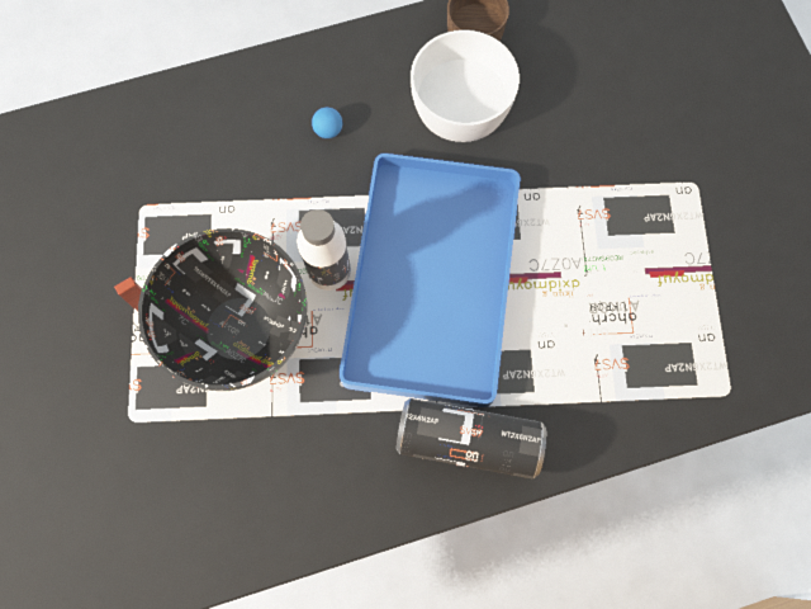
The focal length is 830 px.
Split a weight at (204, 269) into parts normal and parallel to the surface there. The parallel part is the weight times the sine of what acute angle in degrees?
58 deg
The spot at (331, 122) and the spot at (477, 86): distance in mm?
168 mm
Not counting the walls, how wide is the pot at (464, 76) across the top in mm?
108 mm
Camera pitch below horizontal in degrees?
73 deg
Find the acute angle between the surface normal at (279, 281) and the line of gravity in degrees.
57 deg
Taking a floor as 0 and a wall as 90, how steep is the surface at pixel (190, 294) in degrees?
50 deg
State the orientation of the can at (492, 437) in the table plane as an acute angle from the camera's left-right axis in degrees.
10 deg
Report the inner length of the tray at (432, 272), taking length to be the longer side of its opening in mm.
242 mm
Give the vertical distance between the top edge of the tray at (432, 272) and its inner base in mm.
20 mm
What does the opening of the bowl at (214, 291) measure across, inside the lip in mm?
147 mm
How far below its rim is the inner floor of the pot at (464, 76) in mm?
42 mm
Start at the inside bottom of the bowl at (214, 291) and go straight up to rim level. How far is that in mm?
77 mm
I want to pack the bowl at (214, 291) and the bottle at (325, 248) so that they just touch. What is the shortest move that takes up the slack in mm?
10 mm
